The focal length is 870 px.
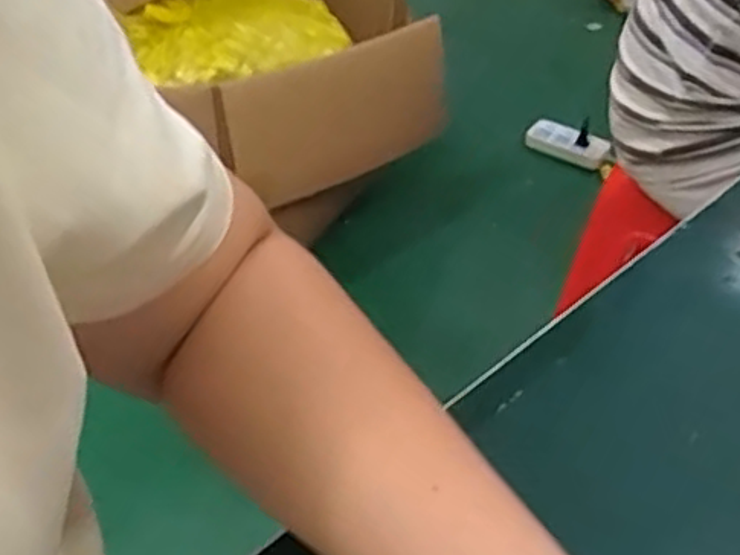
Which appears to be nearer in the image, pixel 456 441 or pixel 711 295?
pixel 456 441

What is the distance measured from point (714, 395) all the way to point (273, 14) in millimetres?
1073

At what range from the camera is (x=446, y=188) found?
151.9 cm

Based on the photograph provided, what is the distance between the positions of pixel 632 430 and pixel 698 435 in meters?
0.027

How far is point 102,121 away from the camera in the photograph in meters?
0.230

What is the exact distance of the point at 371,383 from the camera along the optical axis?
293mm

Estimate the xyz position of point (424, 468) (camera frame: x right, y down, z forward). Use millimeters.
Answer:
(16, 57, 258)

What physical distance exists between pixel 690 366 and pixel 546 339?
65 mm

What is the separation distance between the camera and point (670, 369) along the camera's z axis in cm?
38.3

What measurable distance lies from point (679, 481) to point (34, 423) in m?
0.246

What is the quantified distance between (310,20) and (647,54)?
2.136 feet

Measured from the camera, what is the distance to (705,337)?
15.66 inches

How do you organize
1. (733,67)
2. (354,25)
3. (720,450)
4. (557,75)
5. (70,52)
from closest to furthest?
(70,52)
(720,450)
(733,67)
(354,25)
(557,75)

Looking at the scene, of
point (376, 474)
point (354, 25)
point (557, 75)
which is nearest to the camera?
point (376, 474)

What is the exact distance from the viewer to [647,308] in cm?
41.6

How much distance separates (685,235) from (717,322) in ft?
0.225

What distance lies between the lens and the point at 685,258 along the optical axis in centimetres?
44.2

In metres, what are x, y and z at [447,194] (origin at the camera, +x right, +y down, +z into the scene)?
(0.137, -0.146, 1.516)

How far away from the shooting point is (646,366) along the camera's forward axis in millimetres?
386

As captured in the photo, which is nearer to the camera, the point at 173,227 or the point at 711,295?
the point at 173,227

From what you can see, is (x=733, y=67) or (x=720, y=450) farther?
(x=733, y=67)

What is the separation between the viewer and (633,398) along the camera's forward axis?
375 mm

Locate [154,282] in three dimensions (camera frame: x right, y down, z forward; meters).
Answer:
(-0.069, 0.002, 0.284)
